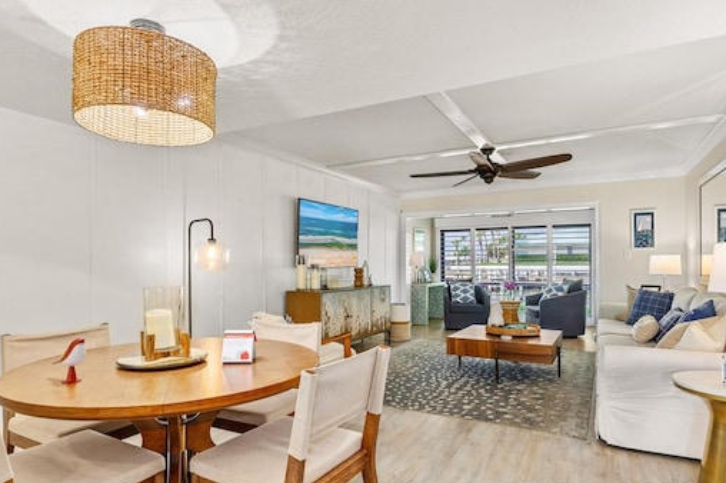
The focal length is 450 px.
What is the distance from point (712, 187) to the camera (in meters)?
4.42

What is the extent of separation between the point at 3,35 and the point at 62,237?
4.98ft

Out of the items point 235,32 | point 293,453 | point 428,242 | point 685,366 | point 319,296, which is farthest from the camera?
point 428,242

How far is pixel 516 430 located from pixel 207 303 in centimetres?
283

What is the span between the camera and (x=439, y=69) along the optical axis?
234cm

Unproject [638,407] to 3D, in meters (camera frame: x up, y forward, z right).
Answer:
(-1.00, 2.69, 1.66)

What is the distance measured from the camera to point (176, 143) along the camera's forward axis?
6.83 ft

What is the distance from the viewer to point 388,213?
7.84 metres

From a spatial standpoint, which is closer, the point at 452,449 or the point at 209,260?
the point at 452,449

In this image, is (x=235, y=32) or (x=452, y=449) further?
(x=452, y=449)

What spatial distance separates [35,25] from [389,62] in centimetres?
154

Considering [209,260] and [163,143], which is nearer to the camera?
[163,143]

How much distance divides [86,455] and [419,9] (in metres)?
2.06

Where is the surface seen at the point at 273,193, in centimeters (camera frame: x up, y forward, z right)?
(54, 508, -102)

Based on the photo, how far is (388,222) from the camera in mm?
7825

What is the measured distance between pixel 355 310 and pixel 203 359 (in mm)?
3798

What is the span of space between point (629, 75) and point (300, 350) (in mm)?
2815

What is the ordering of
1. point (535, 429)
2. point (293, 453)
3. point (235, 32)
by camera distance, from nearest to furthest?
point (293, 453)
point (235, 32)
point (535, 429)

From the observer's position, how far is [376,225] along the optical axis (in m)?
7.42

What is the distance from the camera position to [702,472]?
222cm

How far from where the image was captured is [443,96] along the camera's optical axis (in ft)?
11.1

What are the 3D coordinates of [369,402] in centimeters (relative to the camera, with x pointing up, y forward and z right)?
(-62, 170, 2)

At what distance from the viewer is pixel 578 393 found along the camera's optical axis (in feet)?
12.7
